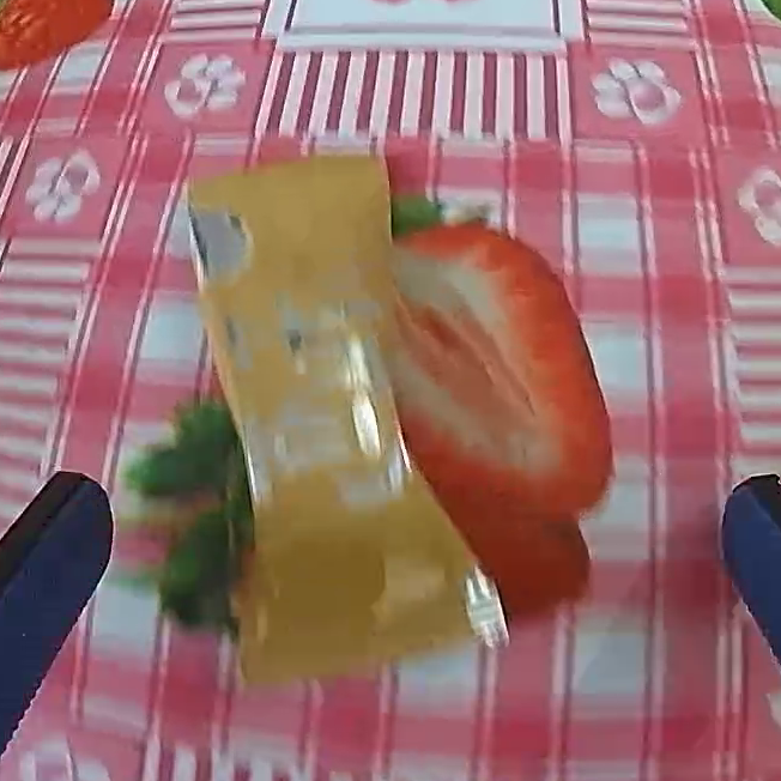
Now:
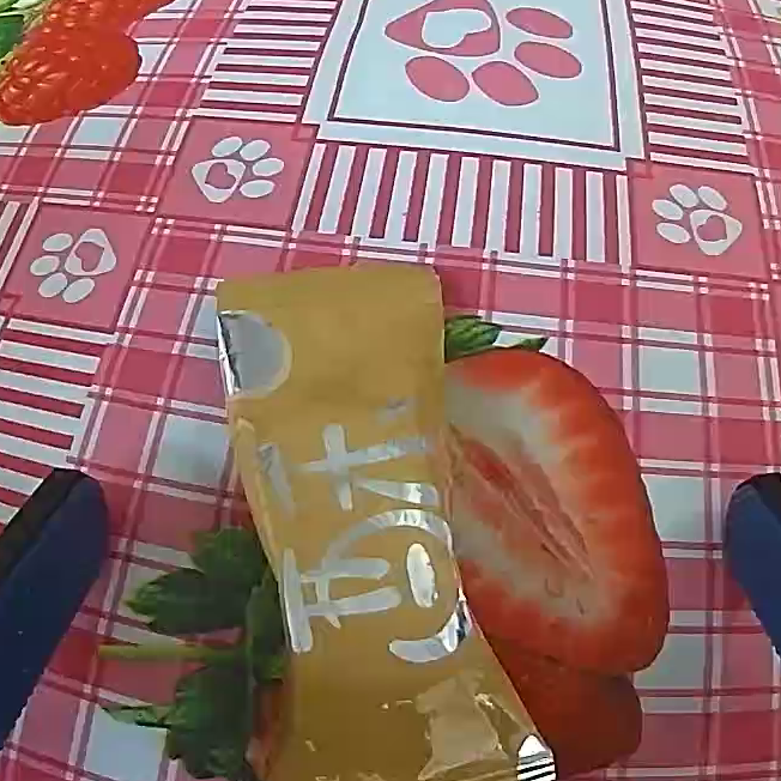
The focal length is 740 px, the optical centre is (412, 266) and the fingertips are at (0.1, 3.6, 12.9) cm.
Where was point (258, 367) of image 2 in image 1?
[224, 257]
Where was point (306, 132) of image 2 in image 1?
[265, 45]
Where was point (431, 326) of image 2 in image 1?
[380, 207]
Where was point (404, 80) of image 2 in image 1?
out of view
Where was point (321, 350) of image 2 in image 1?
[281, 236]
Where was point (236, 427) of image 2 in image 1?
[207, 313]
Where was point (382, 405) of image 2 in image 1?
[336, 281]
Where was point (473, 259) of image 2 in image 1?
[420, 143]
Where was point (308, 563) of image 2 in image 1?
[267, 424]
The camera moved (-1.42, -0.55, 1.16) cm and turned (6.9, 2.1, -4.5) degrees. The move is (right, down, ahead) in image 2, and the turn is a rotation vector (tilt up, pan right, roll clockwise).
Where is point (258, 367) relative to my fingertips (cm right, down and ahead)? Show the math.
Same point in image 1: (224, 257)
Lens distortion: small
Without the rotation = (224, 257) rotated by (-6.9, -2.1, 4.5) degrees = (192, 331)
Disparity in x = 192 - 258 = -66 px
Pixels from centre = 192 - 412 = -220 px
Depth = (focal length × move right - pixels from centre × move ahead) / disparity = (740 × (-1.42) - (-220) × 1.16) / (-66) = (-1050.8 - (-255.2)) / (-66) = -795.6 / (-66) = 12.1 cm
Right of the camera = (x - centre x) × depth / focal length = (258 - 412) × 12.1 / 740 = -2.5 cm
Down from the camera = (y - centre y) × depth / focal length = (367 - 266) × 12.1 / 740 = 1.7 cm
From the fingertips = (right, down, depth) - fingertips = (-2.5, 1.7, 12.1) - (0.1, 3.6, 12.9) = (-2.6, -1.9, -0.8) cm
Between the fingers? no
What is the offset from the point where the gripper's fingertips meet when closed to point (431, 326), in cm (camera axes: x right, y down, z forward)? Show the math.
Same point in image 1: (380, 207)
Lens distortion: small
Without the rotation = (380, 207) rotated by (-6.9, -2.1, 4.5) degrees = (354, 293)
Disparity in x = 354 - 431 = -77 px
Pixels from centre = 354 - 412 = -58 px
Depth = (focal length × move right - pixels from centre × move ahead) / disparity = (740 × (-1.42) - (-58) × 1.16) / (-77) = (-1050.8 - (-67.28)) / (-77) = -983.52 / (-77) = 12.8 cm
Right of the camera = (x - centre x) × depth / focal length = (431 - 412) × 12.8 / 740 = 0.3 cm
Down from the camera = (y - centre y) × depth / focal length = (326 - 266) × 12.8 / 740 = 1.0 cm
From the fingertips = (right, down, depth) - fingertips = (0.3, 1.0, 12.8) - (0.1, 3.6, 12.9) = (0.2, -2.6, -0.1) cm
Between the fingers? no
